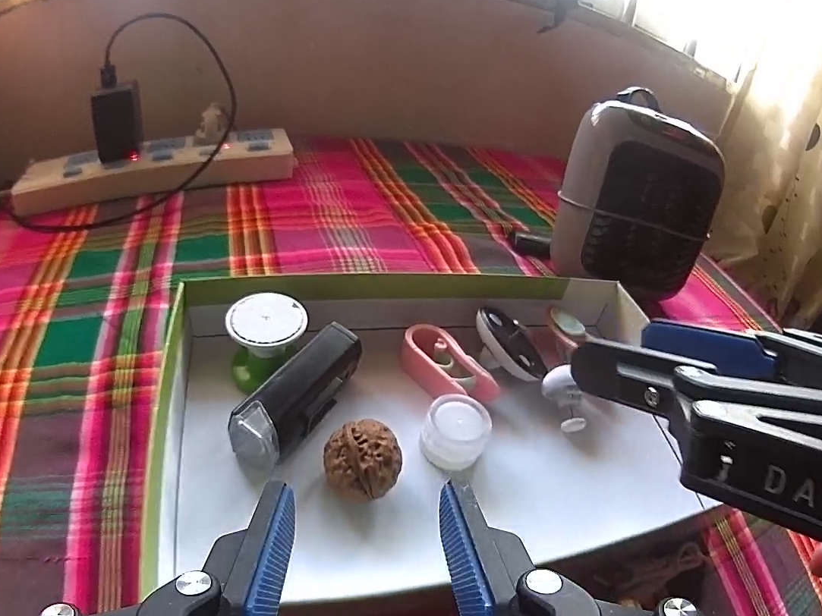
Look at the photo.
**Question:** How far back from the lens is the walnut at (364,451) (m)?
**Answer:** About 0.160 meters.

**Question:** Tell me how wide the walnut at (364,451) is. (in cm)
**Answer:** About 2.8 centimeters.

